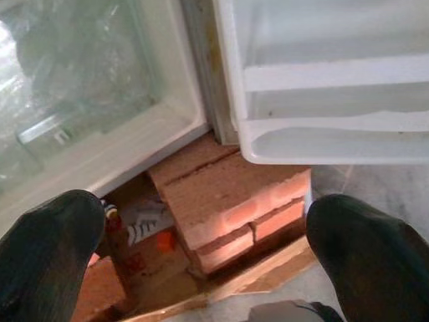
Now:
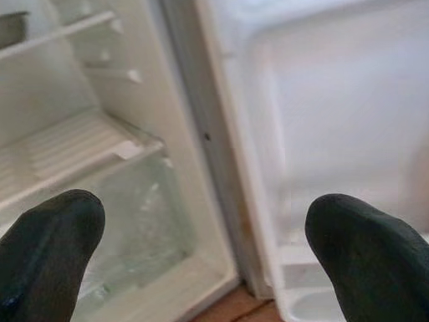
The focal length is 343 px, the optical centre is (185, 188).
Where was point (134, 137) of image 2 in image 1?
out of view
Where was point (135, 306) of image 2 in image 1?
[98, 151]
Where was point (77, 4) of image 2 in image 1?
out of view
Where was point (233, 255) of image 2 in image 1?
[201, 97]
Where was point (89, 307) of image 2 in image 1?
[49, 152]
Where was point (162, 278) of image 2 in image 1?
[127, 124]
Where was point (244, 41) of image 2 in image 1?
out of view
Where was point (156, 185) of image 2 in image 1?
[116, 7]
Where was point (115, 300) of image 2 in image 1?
[78, 144]
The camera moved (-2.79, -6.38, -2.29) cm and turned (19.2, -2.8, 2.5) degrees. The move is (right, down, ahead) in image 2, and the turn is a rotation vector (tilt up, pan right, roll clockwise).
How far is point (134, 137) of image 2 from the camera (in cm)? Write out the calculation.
Same point in image 1: out of view, so can't triangulate
Estimated depth ≈ 44.7 cm
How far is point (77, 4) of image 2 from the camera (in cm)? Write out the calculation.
Same point in image 1: out of view, so can't triangulate
Estimated depth ≈ 47.9 cm
